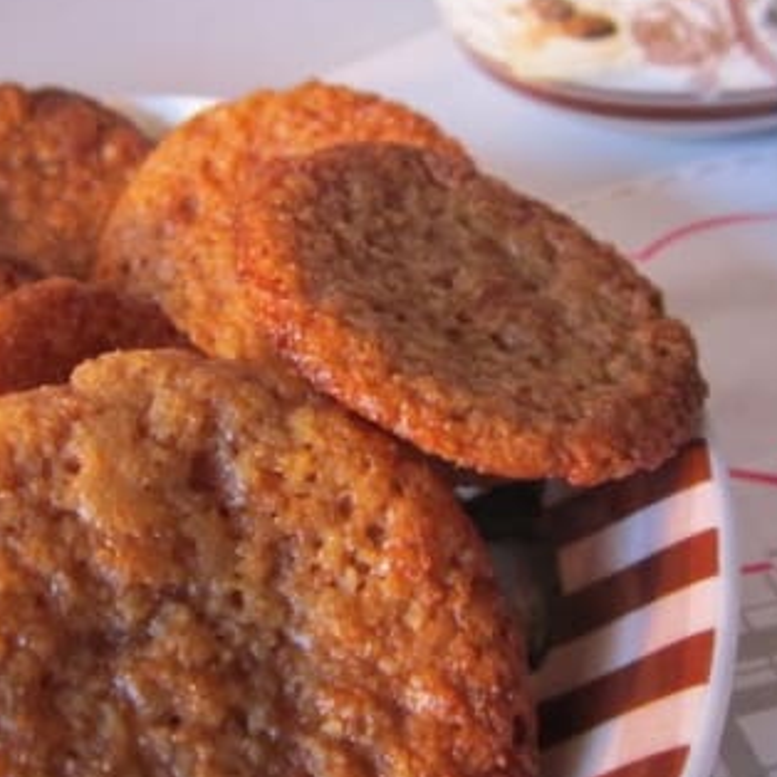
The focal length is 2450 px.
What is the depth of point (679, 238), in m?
0.40
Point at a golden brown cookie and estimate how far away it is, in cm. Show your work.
Pixel: (468, 317)
Endpoints: (246, 204), (691, 431)
Apparent size = sqrt((691 - 246)^2 + (431 - 204)^2) = 500 px
Physical size: about 6.3 cm
Depth = focal length * physical size / apparent size = 2450 * 6.3 / 500 = 30.9 cm
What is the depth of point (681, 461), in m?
0.30
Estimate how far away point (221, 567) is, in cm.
28.3
